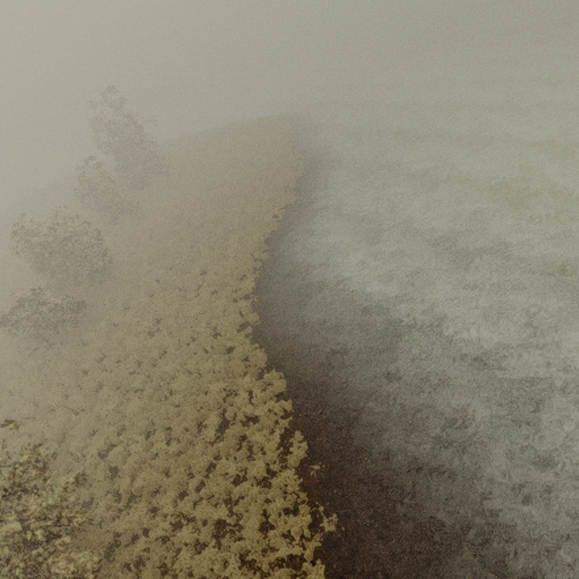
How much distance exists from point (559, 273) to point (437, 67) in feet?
109

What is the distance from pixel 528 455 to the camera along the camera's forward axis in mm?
10663

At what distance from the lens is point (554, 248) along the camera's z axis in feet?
52.7

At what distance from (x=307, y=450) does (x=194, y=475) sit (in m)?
3.72

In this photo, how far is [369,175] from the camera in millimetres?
26149

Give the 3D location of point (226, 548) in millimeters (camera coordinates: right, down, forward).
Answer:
(-1573, 6825, 11798)

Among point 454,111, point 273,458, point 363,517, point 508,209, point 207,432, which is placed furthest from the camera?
point 454,111

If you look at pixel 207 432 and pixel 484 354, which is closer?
pixel 484 354

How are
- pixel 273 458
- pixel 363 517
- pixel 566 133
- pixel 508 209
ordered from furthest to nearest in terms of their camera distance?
pixel 566 133 > pixel 508 209 > pixel 273 458 > pixel 363 517

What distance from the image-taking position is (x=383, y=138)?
1180 inches

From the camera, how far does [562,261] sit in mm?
15371

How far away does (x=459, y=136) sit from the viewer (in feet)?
87.3

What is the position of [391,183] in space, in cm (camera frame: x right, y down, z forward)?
(620, -641, 2452)

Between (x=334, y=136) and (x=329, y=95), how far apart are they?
12.8m

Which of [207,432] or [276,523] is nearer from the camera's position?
[276,523]

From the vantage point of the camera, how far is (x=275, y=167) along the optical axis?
3086cm

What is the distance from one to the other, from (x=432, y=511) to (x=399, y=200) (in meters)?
16.3

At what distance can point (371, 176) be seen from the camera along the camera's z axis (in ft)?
85.0

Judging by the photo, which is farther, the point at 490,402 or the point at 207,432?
the point at 207,432

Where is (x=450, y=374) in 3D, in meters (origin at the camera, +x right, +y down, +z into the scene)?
(5.29, 2.75, 13.32)
